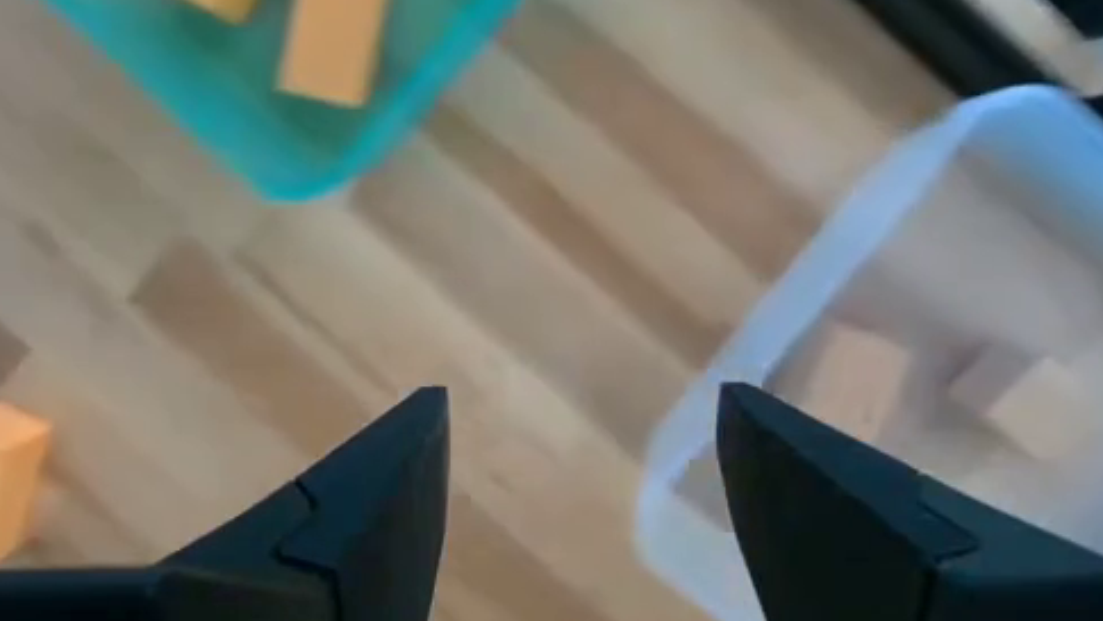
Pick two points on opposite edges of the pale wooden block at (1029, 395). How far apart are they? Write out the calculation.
Physical span ≈ 2.9 cm
Endpoints: (1004, 430), (1054, 362)
Apparent span = √((1054 - 1004)² + (430 - 362)²) = 84 px
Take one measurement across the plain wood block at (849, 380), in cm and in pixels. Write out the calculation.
Physical span ≈ 3.4 cm
Endpoints: (812, 368), (901, 397)
Apparent span = √((901 - 812)² + (397 - 368)²) = 94 px
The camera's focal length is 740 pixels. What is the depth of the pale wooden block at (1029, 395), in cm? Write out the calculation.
Distance = focal length × physical span / apparent span = 740 × 2.9 / 84 = 25.5 cm
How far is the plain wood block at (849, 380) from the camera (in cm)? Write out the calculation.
Distance = focal length × physical span / apparent span = 740 × 3.4 / 94 = 26.8 cm
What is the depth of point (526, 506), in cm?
30.9
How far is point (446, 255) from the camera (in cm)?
29.7
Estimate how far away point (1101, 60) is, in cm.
26.1
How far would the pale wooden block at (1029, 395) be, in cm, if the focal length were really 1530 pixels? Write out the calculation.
Distance = focal length × physical span / apparent span = 1530 × 2.9 / 84 = 52.8 cm
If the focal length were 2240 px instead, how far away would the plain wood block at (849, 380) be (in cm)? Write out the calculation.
Distance = focal length × physical span / apparent span = 2240 × 3.4 / 94 = 81.0 cm
